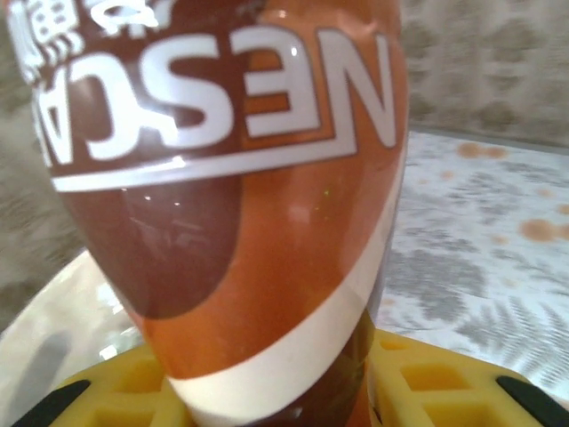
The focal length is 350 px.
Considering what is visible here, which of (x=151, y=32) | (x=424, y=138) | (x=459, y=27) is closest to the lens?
(x=151, y=32)

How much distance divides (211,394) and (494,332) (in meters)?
0.472

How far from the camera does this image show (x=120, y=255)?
5.2 cm

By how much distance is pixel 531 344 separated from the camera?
0.407 meters

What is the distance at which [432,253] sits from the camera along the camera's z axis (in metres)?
0.511

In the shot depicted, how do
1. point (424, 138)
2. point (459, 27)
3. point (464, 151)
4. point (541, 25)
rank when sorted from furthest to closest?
point (424, 138), point (464, 151), point (459, 27), point (541, 25)

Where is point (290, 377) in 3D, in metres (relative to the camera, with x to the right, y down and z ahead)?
(0.000, 0.027, 0.056)

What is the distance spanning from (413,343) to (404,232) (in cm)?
49.2

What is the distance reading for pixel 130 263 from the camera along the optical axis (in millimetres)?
52

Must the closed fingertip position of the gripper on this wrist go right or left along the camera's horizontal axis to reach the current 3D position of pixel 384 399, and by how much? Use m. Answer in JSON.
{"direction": "right", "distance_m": 0.017}

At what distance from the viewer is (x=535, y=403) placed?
56 mm

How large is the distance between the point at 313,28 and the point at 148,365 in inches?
2.74

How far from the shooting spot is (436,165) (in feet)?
1.982

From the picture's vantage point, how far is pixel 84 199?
5.0 centimetres

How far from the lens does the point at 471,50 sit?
1.746ft

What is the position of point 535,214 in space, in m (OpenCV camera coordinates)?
(0.361, 0.001, 0.499)

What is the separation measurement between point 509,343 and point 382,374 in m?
0.445

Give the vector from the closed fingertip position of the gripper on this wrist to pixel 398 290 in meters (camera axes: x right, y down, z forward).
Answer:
(0.157, 0.075, 0.399)

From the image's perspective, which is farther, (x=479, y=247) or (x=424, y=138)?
(x=424, y=138)

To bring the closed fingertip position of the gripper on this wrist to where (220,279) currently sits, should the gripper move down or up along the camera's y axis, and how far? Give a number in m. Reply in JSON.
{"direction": "up", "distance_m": 0.025}

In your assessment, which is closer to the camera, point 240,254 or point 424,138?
point 240,254

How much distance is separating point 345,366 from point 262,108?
4.7cm

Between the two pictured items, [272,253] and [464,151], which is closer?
[272,253]

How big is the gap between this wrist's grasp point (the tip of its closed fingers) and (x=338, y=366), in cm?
3.5

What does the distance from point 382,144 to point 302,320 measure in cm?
3.1

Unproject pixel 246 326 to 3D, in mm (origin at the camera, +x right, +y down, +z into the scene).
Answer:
(-6, 17, 52)

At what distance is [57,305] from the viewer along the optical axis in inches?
10.79
